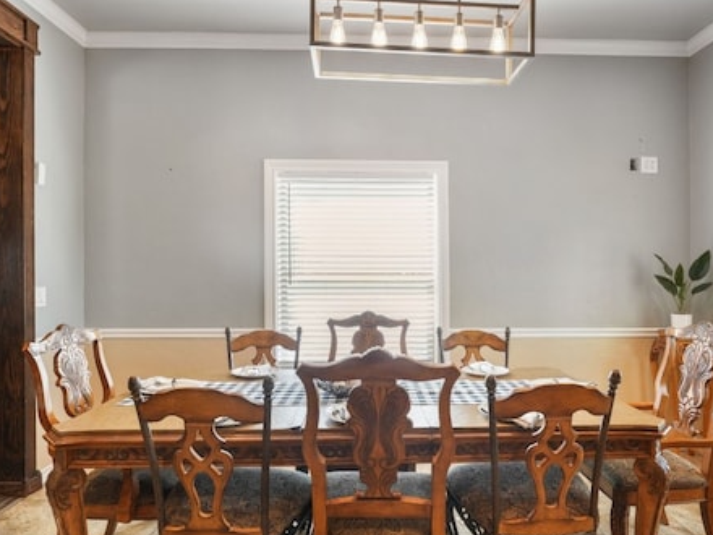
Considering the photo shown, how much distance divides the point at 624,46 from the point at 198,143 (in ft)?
10.5

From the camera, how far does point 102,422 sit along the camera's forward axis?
1.99 meters

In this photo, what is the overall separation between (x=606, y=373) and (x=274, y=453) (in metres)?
2.98

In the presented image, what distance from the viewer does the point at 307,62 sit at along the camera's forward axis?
3.92 meters

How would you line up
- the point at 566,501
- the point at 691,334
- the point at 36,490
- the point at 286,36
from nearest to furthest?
the point at 566,501, the point at 691,334, the point at 36,490, the point at 286,36

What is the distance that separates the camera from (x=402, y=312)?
395cm

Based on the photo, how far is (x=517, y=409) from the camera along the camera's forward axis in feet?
5.47

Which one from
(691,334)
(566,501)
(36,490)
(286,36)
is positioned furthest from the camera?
(286,36)

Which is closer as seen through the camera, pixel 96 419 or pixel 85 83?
pixel 96 419

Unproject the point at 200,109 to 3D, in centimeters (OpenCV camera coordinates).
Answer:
(-113, -114, 394)

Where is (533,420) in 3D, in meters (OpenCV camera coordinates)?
(0.64, 0.55, 1.87)

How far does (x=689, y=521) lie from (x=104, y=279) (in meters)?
3.99

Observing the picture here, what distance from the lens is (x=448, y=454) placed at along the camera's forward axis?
1.71m

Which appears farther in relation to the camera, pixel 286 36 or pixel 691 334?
pixel 286 36

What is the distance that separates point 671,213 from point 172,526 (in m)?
3.85

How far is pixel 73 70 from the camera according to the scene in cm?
384

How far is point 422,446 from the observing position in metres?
1.86

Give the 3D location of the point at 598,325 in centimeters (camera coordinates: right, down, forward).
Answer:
(181, 43, 389)

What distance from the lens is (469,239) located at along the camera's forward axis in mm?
3906

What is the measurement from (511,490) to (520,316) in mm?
2067

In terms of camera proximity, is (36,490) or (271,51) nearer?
(36,490)

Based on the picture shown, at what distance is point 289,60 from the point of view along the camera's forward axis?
393 cm

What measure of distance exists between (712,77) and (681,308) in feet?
5.37
